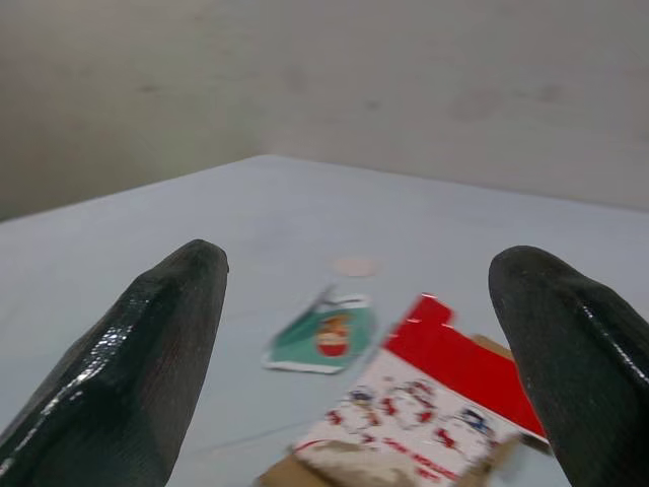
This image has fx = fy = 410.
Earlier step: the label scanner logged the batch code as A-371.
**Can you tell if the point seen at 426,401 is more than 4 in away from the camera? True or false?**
True

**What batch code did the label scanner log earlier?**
The label scanner logged batch code A-371.

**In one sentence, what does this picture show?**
It shows two dark gripper fingers above a pale table that has a red and white printed item and a smaller green one on it.

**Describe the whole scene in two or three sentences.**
Two dark gripper fingers reach in from the left and right over a pale table, with a plain wall behind it. Between them on the table are a red and white printed piece with cartoon-like figures and brown cardboard-like parts, and a smaller green and white printed piece. A faint pinkish round spot is also visible on the table further back.

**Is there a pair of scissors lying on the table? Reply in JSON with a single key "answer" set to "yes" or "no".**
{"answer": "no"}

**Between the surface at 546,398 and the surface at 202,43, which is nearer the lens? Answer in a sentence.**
Comparing the surface at 202,43 and the surface at 546,398, the smaller distance from the camera belongs to the surface at 546,398.

